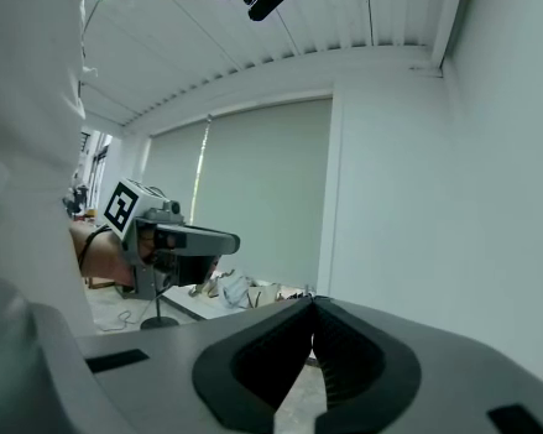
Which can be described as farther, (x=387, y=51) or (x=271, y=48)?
(x=271, y=48)

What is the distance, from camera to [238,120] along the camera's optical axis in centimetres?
228.9

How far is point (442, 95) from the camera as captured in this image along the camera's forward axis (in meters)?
0.992

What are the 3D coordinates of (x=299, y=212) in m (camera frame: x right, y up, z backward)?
(0.264, 0.045, -1.747)

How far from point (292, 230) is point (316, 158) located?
0.730 metres

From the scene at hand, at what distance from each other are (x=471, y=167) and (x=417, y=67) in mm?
1141

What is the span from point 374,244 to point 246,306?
1.259 metres

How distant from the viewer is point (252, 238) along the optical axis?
6.545ft

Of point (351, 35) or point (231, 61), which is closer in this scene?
point (351, 35)

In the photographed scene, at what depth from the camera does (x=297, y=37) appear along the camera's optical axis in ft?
4.511

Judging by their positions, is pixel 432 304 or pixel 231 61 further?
pixel 231 61

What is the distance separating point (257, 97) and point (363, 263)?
2120 millimetres

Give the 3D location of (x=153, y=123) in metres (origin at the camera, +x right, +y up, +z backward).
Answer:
(-2.287, 1.677, -3.146)

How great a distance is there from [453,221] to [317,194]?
1168mm

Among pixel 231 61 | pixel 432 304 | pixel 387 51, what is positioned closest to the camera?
pixel 432 304

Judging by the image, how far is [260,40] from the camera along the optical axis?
58.68 inches

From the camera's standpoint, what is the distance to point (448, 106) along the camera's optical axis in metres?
0.970

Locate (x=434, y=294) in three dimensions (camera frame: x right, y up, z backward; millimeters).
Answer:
(1152, -618, -999)

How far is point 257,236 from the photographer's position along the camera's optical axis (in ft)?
6.447

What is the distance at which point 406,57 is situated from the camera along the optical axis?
1.074 m

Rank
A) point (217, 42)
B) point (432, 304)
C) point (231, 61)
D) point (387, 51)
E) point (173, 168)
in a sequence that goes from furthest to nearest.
point (173, 168) > point (231, 61) > point (217, 42) > point (387, 51) > point (432, 304)

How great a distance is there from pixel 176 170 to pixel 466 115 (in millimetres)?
3560

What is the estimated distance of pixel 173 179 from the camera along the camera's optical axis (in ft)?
9.301
